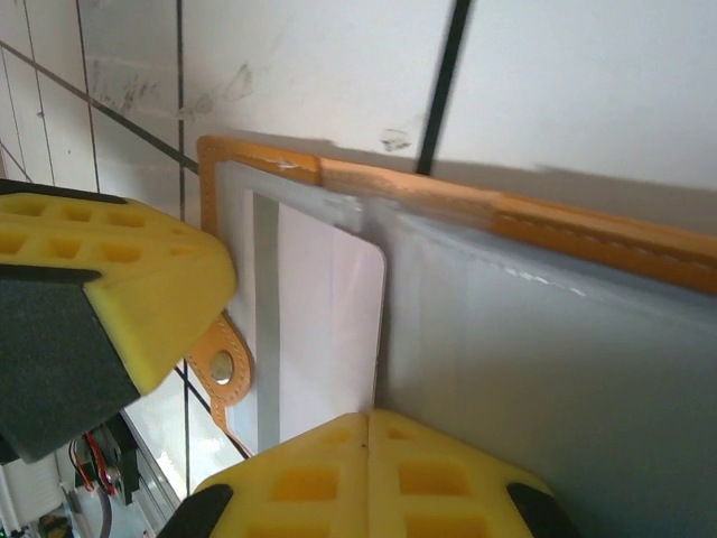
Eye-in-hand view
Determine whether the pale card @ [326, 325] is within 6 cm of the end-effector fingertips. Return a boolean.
True
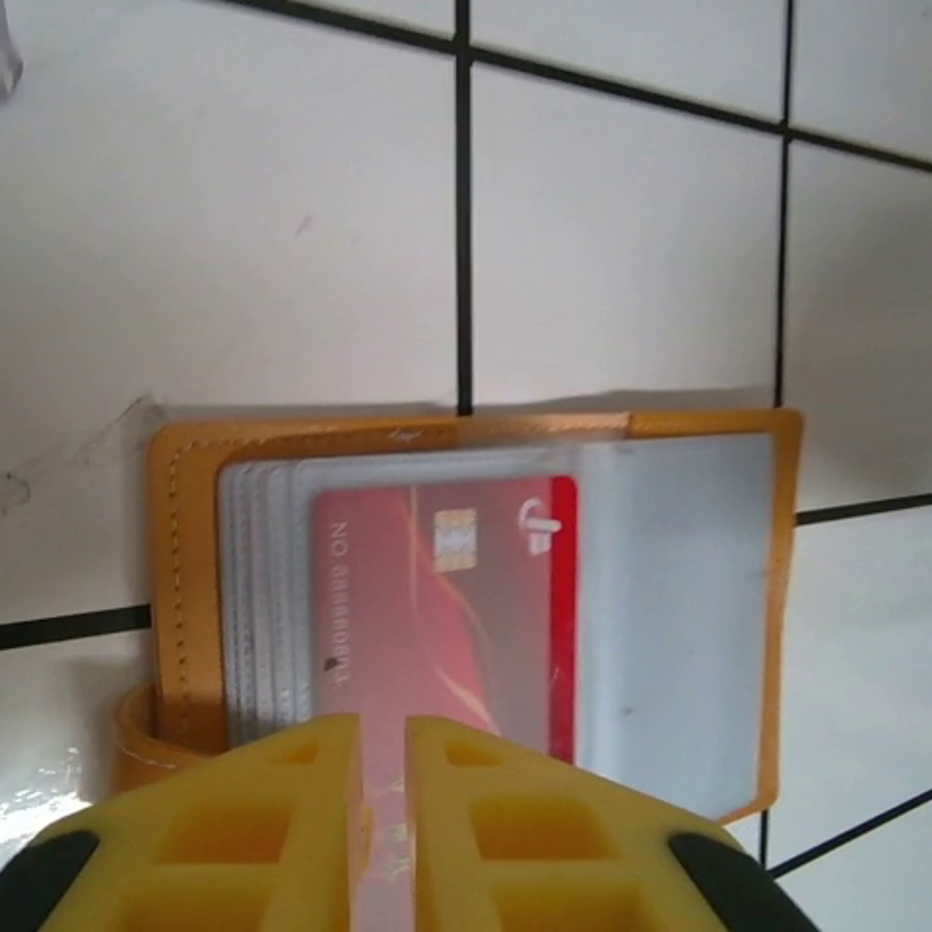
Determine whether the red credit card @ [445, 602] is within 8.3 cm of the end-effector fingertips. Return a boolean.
True
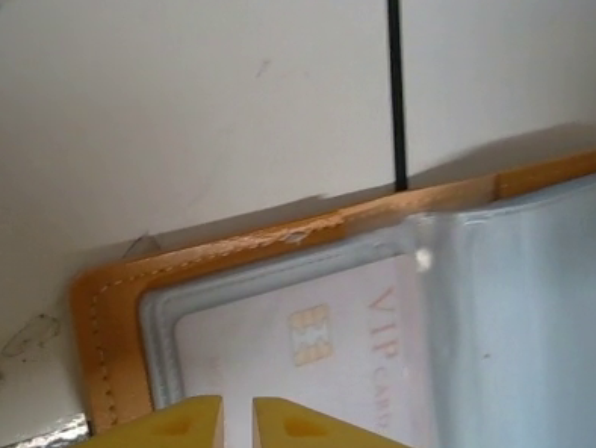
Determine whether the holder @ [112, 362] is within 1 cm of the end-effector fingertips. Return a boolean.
False
